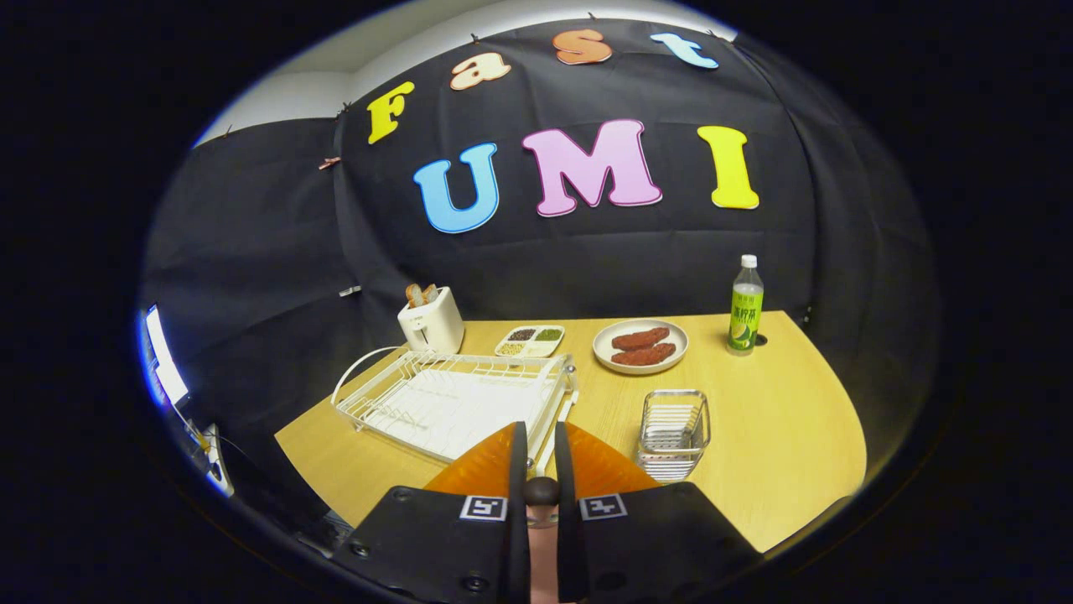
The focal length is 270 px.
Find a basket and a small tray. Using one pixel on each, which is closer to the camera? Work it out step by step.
Basket: at (673, 429), depth: about 31.7 cm
Small tray: at (530, 341), depth: about 64.1 cm
Compare the depths: 31.7 < 64.1
Answer: basket
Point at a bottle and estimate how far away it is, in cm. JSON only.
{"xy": [745, 305], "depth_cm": 38.8}
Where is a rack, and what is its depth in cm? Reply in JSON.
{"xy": [457, 401], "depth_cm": 47.8}
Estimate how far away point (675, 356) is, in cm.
47.0
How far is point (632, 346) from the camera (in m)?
0.528
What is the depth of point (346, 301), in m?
0.928
